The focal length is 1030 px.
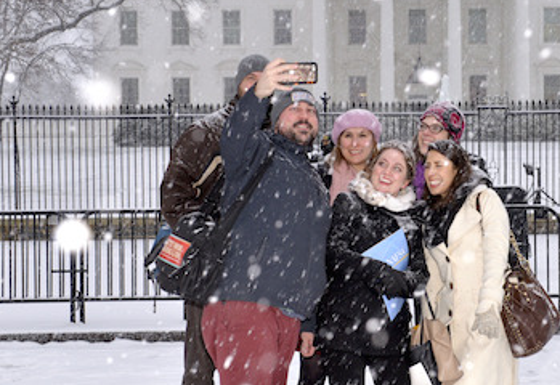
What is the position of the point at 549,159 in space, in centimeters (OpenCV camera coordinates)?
(766, -93, 2868)

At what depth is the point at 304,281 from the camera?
4.66 metres

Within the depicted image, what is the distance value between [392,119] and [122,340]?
14.5 metres

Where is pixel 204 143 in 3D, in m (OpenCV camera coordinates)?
(-0.35, -0.23, 4.88)

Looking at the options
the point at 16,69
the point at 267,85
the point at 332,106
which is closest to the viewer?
the point at 267,85

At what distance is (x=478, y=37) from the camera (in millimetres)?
54967

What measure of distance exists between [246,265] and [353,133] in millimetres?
1055

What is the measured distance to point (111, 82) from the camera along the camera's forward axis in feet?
187

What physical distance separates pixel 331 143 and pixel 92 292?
26.5 ft

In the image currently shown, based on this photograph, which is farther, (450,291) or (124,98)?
(124,98)

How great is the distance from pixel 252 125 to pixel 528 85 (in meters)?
48.2

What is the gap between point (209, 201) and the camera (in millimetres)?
4977

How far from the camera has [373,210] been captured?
4877 millimetres

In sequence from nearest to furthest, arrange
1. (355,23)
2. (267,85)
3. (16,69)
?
(267,85), (16,69), (355,23)

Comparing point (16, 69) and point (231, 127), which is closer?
point (231, 127)

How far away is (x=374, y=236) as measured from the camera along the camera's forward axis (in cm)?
483

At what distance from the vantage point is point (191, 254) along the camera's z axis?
15.5ft

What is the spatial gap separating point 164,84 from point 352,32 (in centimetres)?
1053

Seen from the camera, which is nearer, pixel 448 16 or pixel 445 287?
pixel 445 287

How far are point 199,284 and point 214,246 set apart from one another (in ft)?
0.64

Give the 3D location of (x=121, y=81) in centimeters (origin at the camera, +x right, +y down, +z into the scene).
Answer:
(-859, -608, 5694)

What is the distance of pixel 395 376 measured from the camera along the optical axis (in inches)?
196

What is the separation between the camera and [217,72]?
5641 cm
